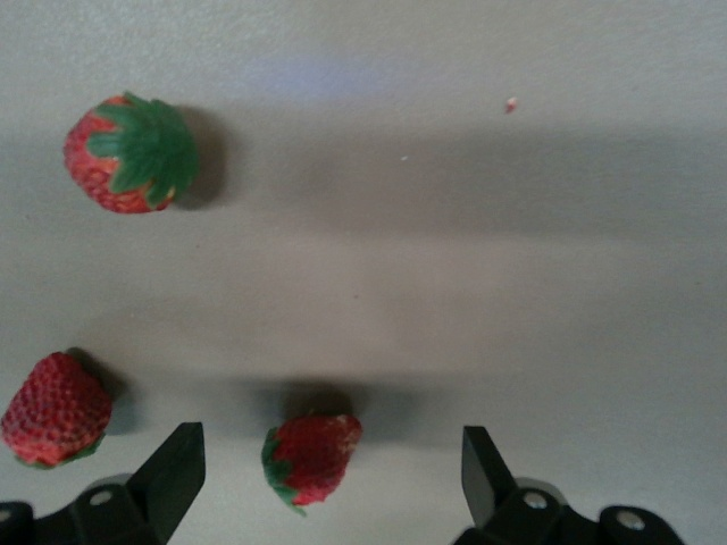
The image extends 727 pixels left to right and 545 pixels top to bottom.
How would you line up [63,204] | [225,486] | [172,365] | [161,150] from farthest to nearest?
1. [225,486]
2. [172,365]
3. [63,204]
4. [161,150]

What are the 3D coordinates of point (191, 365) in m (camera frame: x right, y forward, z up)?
(-0.066, 0.165, -0.034)

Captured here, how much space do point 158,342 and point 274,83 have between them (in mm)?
101

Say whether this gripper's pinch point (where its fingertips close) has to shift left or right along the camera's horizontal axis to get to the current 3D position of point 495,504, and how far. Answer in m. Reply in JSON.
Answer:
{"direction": "right", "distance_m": 0.044}

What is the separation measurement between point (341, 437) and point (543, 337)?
0.080 metres

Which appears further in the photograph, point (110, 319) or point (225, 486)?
point (225, 486)

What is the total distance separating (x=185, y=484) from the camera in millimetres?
135

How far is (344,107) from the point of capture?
5.02 inches

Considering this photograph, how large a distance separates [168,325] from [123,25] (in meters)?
0.096

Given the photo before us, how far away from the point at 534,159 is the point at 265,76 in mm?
82

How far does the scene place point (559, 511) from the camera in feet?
0.329

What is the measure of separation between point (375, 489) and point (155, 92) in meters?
0.170

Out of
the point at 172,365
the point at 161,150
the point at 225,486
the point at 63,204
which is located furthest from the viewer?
the point at 225,486

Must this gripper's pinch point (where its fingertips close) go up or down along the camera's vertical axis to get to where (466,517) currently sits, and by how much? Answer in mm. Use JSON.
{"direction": "down", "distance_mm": 46}

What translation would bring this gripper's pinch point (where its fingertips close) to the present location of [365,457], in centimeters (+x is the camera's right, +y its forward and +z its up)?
(1.0, 1.5, -1.5)

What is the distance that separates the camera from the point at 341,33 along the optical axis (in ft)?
0.395

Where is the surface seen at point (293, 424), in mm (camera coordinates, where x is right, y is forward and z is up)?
(-26, 160, -55)

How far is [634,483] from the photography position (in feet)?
0.582

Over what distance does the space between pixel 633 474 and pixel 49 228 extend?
0.777 ft

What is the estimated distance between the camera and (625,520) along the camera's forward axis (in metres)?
0.095

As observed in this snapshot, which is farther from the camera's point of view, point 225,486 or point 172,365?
point 225,486

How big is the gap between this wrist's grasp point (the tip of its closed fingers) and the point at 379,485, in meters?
0.039

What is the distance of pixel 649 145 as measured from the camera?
0.128 m

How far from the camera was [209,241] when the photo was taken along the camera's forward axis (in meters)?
0.146

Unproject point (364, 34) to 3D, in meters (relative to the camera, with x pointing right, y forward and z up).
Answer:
(-0.001, 0.120, 0.066)

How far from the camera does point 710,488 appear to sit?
0.580 ft
